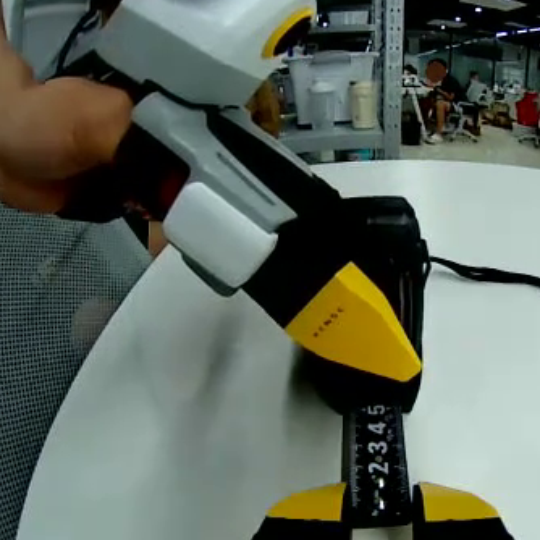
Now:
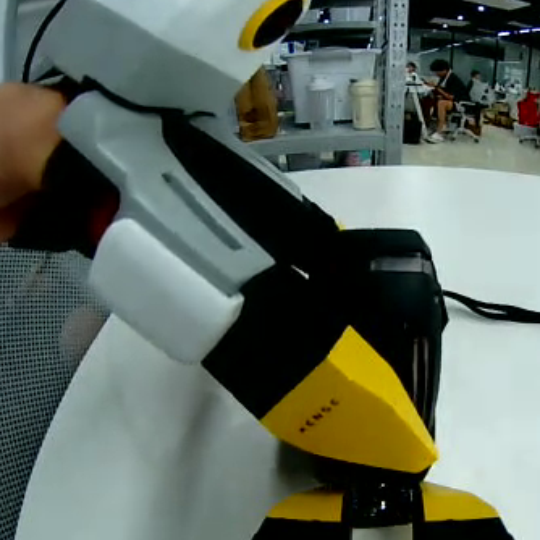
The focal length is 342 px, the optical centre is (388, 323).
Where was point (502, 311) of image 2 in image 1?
[482, 272]
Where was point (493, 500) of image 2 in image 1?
[476, 418]
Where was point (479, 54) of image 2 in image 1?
[477, 55]
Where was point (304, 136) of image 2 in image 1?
[306, 136]
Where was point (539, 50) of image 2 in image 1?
[536, 51]
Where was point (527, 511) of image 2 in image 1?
[507, 429]
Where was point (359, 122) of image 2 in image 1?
[359, 122]
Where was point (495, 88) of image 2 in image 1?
[494, 88]
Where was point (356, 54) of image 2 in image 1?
[355, 57]
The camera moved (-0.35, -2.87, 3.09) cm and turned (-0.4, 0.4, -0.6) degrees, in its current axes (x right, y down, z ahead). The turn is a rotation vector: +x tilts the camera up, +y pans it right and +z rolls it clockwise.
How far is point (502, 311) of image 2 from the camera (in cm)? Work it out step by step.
Same point in image 1: (482, 272)
Lens distortion: small
Without the rotation = (482, 272) rotated by (0.4, -0.4, 0.6) degrees = (480, 271)
Shift in y = 271 - 311 = -40 px
Pixels from centre = 271 - 323 = -52 px
Depth = (focal length * move down - pixels from centre * move ahead) / shift = (342 * (-2.87) - (-52) * 3.09) / (-40) = (-981.54 - (-160.68)) / (-40) = -820.86 / (-40) = 20.5 cm
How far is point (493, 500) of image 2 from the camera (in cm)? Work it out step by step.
Same point in image 1: (476, 418)
Lens distortion: too large to triangulate
Depth by eye ≈ 12.4 cm
